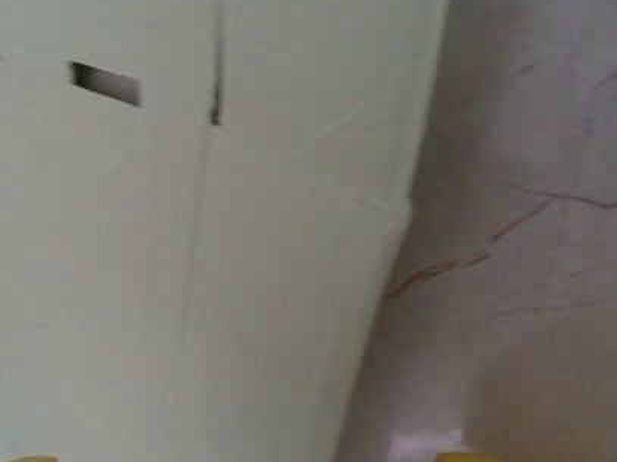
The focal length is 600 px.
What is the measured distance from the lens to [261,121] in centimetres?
10.1

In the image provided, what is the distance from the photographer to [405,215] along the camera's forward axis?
9.4 cm

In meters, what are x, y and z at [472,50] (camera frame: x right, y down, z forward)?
(0.022, -0.024, 0.084)

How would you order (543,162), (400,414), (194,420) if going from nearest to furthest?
(543,162)
(400,414)
(194,420)

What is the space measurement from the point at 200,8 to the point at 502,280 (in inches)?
2.59

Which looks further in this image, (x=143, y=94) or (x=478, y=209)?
(x=143, y=94)

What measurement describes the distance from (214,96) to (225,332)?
0.152 ft

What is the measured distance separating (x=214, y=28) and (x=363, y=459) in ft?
0.27

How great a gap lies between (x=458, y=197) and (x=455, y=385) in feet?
0.10

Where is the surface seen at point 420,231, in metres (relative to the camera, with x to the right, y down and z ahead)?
(0.017, 0.000, 0.094)

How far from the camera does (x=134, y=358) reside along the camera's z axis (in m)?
0.14

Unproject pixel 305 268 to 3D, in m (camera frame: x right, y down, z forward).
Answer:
(-0.001, 0.007, 0.105)

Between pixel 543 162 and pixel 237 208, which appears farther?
pixel 237 208

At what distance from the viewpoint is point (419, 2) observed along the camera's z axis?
8.5 centimetres

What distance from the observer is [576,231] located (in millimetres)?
84

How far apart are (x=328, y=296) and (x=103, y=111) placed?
0.194 ft

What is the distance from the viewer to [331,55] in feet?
0.30

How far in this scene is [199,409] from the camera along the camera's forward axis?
0.13 metres

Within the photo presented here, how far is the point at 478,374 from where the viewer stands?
0.313 ft

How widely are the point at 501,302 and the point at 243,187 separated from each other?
0.153ft

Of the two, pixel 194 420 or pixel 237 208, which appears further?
pixel 194 420

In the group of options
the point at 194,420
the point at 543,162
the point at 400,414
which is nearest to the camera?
the point at 543,162

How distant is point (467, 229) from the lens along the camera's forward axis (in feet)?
0.30
